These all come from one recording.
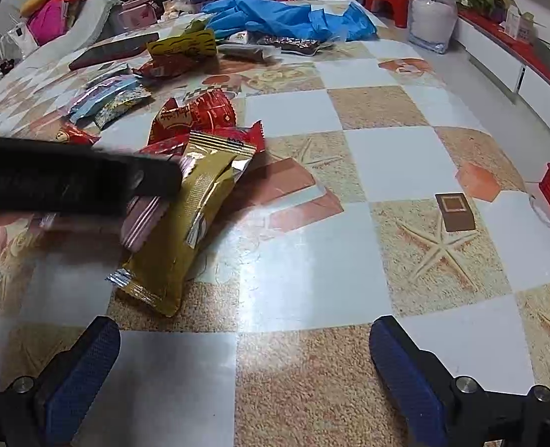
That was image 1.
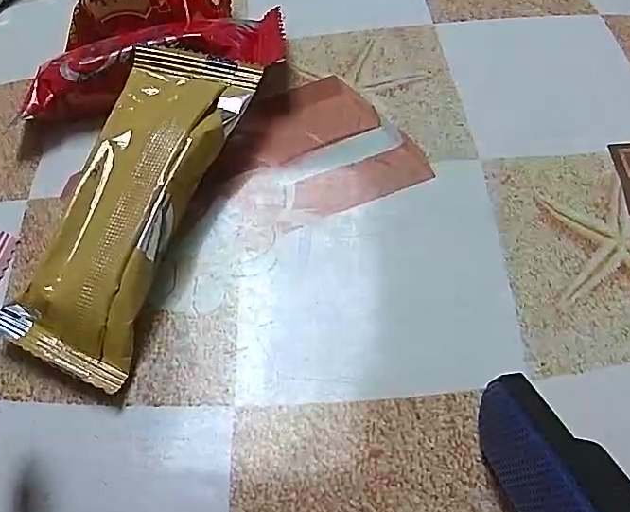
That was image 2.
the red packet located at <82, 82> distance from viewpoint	162 millimetres
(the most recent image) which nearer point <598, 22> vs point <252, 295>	point <252, 295>
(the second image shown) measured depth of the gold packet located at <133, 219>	133 millimetres
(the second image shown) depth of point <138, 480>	114 millimetres
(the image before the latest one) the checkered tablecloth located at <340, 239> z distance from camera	144 millimetres
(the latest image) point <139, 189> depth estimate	137 millimetres
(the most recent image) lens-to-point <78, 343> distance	125 millimetres
